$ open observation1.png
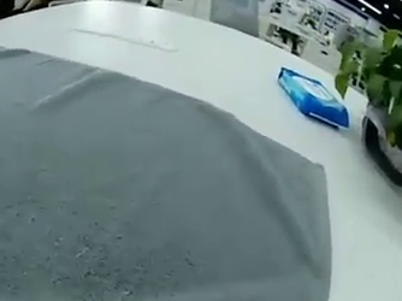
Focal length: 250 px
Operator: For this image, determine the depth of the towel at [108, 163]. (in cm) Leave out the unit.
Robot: 20.2
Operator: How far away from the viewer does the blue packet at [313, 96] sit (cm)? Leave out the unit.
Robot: 42.5
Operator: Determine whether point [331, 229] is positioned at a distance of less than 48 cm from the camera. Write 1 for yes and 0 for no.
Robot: 1
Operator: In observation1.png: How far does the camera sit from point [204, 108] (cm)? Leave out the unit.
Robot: 32.5
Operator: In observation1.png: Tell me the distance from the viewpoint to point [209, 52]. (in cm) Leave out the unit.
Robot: 56.6
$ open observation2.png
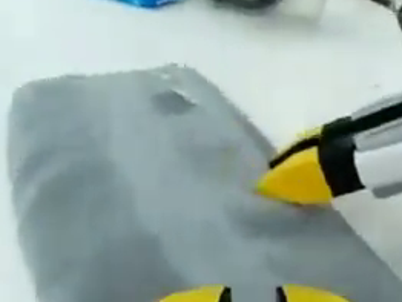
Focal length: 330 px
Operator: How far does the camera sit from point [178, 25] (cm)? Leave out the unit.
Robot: 44.5
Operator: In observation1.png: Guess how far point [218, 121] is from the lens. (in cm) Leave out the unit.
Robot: 31.0
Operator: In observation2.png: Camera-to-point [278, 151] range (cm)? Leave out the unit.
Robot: 25.9
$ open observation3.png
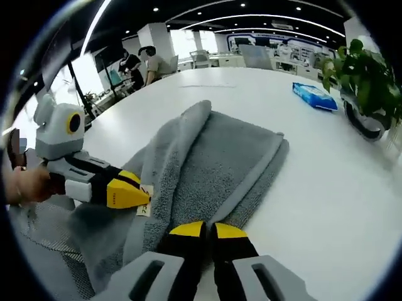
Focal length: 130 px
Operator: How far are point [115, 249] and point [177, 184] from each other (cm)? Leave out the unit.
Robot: 11.1
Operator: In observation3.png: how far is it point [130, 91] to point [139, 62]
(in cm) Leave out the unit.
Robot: 55.0
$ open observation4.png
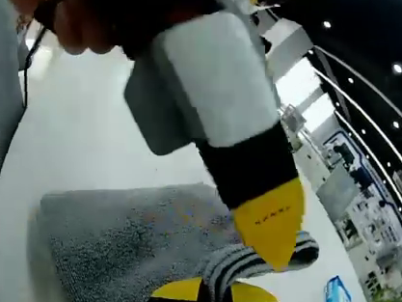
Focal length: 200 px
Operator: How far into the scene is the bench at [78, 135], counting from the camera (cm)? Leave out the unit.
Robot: 22.1
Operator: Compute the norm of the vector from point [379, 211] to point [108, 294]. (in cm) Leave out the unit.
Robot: 597.8
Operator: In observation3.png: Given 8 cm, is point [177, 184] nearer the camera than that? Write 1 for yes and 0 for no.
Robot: 0
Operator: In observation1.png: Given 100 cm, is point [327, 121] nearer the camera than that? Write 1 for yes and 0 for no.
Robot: 1
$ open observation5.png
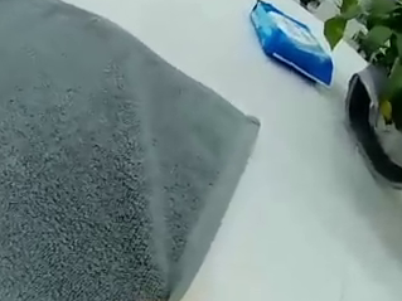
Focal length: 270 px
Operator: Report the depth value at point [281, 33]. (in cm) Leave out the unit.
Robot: 32.1
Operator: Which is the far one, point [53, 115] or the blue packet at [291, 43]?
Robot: blue packet at [291, 43]
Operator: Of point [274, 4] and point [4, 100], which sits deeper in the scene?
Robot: point [274, 4]
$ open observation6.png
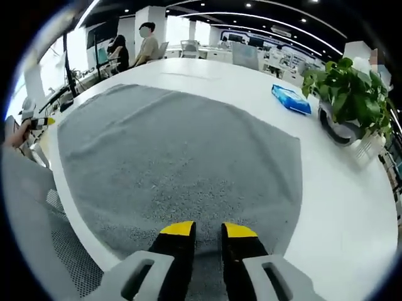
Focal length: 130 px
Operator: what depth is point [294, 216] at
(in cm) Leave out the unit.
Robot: 12.8
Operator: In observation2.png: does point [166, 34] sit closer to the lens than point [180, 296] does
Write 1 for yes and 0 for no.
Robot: 0
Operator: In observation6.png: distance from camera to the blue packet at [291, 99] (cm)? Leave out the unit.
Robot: 33.3
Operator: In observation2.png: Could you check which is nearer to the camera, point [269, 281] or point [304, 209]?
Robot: point [269, 281]
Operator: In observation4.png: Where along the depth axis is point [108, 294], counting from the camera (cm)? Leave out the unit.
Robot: 11.6
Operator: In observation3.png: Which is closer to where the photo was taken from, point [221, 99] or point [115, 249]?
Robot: point [115, 249]
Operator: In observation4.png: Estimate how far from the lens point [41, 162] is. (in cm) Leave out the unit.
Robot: 16.1
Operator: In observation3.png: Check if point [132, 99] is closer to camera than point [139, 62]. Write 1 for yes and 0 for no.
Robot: 1
